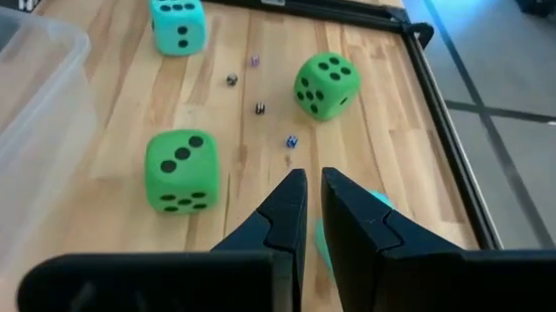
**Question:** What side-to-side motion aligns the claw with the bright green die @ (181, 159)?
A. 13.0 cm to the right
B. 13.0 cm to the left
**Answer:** B. 13.0 cm to the left

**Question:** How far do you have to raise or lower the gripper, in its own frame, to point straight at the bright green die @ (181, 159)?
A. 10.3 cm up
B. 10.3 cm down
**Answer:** B. 10.3 cm down

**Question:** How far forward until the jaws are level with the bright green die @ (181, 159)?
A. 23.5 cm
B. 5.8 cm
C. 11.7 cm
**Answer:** A. 23.5 cm

